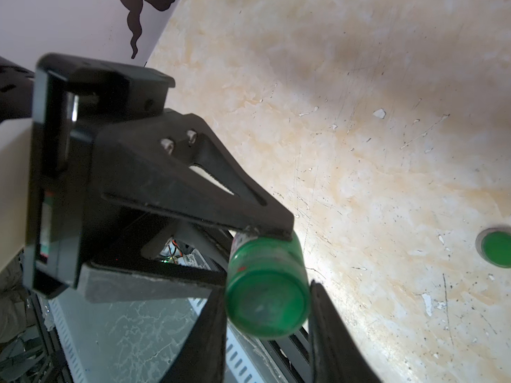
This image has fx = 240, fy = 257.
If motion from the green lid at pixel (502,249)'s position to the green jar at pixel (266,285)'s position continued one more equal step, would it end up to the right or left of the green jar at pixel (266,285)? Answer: left
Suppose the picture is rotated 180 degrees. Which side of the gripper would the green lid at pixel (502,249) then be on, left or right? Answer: left
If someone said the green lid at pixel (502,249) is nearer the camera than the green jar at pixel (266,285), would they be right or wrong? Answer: wrong
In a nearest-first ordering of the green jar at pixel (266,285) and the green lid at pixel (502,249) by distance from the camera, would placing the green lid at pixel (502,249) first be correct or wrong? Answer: wrong
